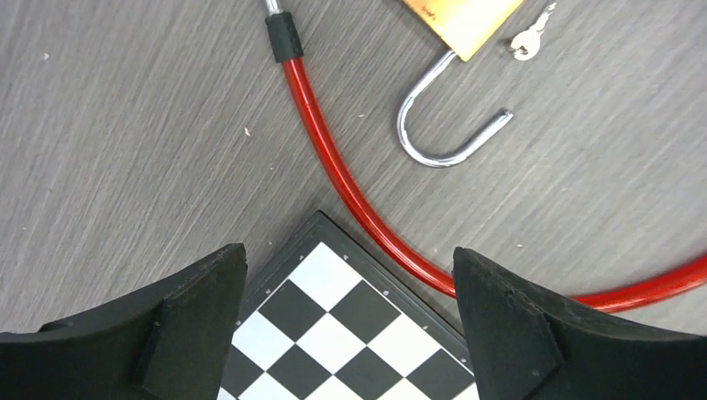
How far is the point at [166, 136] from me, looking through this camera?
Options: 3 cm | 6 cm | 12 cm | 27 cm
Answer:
27 cm
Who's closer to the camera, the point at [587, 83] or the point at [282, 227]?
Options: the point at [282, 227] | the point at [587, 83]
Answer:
the point at [587, 83]
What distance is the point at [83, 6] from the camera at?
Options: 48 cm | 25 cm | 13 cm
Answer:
25 cm
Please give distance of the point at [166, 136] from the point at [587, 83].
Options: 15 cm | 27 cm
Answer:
27 cm
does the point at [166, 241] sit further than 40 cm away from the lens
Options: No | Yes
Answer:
No
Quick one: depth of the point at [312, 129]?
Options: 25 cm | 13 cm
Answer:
25 cm
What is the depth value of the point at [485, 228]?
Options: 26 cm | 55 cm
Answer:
26 cm
